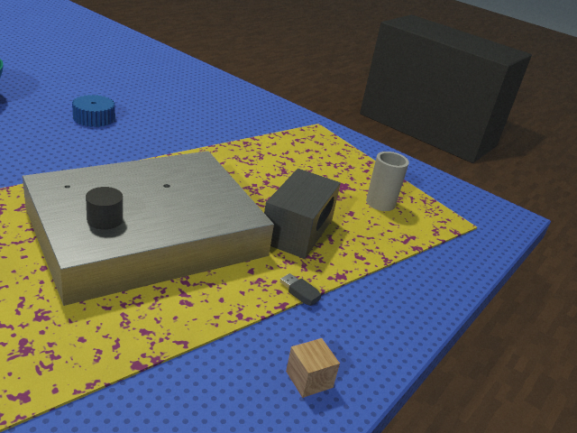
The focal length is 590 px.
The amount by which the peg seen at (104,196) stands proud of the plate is 2 centimetres.
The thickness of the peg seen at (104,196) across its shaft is 3 centimetres.
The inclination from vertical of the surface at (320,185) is 90 deg.
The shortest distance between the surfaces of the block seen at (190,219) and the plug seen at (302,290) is 3 centimetres.
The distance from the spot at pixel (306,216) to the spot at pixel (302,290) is 7 centimetres.
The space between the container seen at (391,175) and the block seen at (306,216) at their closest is 6 centimetres.
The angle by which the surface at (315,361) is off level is 0 deg.
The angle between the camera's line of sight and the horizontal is 33 deg.
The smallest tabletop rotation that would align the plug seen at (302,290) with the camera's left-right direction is 43 deg.
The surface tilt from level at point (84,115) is 89 deg.
